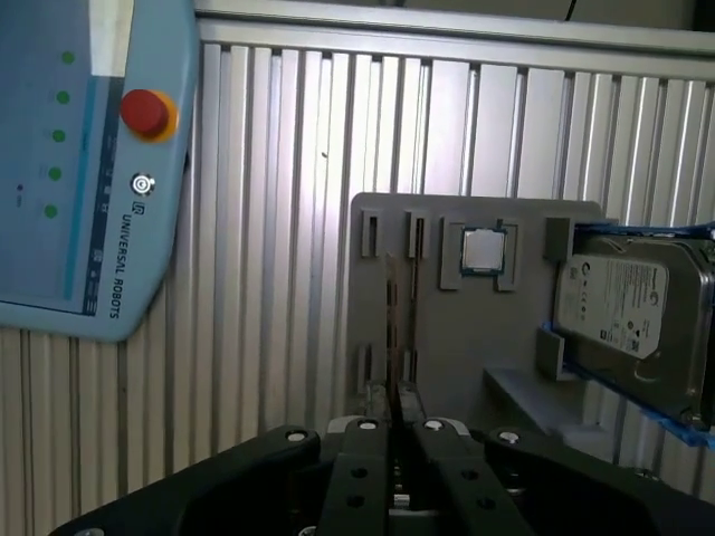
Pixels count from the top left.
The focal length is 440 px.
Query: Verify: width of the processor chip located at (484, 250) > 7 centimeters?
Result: no
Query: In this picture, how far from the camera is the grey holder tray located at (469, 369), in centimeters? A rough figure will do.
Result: 37 centimeters
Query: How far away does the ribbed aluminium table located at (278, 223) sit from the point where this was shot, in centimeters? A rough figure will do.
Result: 36 centimeters
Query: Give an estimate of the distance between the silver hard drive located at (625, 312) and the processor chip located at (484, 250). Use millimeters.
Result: 108 millimeters
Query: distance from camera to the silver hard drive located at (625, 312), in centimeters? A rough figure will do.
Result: 28 centimeters
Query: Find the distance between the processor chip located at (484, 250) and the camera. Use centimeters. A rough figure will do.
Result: 35 centimeters
